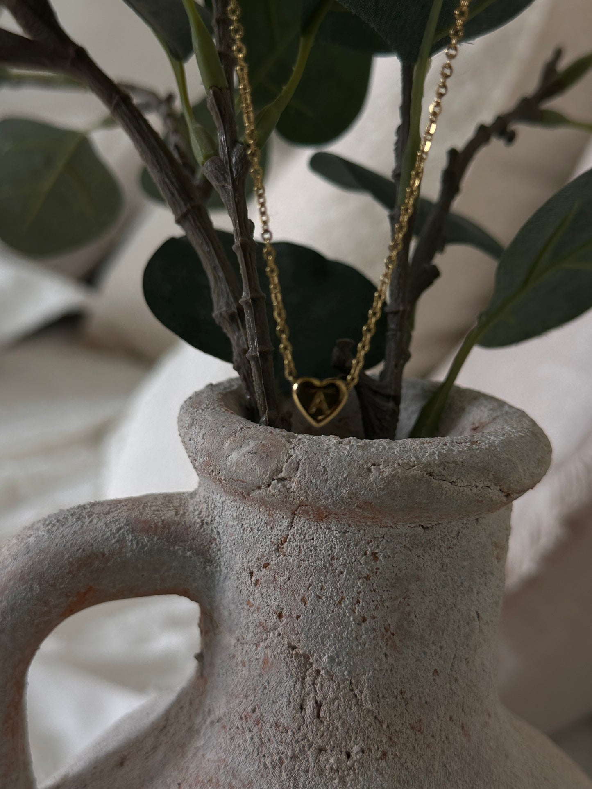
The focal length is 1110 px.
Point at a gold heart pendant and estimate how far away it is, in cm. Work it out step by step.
Pixel: (320, 399)
Edges: (293, 399), (346, 399)
Apparent size = 346 - 293 = 53 px
Actual size ≈ 1.1 cm
Depth = focal length × actual size / apparent size = 1110 × 1.1 / 53 = 23.0 cm
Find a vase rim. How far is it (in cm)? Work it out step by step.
Pixel: (368, 466)
Edges: (185, 447), (548, 463)
Apparent size = √((548 - 185)² + (463 - 447)²) = 363 px
Actual size ≈ 6.2 cm
Depth = focal length × actual size / apparent size = 1110 × 6.2 / 363 = 19.0 cm
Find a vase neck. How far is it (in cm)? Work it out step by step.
Pixel: (370, 606)
Edges: (228, 589), (495, 622)
Apparent size = √((495 - 228)² + (622 - 589)²) = 269 px
Actual size ≈ 4.8 cm
Depth = focal length × actual size / apparent size = 1110 × 4.8 / 269 = 19.8 cm
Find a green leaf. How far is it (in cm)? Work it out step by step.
Pixel: (305, 302)
Edges: (144, 283), (383, 319)
Apparent size = √((383 - 144)² + (319 - 283)²) = 242 px
Actual size ≈ 5.3 cm
Depth = focal length × actual size / apparent size = 1110 × 5.3 / 242 = 24.3 cm
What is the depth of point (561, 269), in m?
0.236
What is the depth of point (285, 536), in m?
0.197
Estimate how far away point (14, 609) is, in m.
0.202
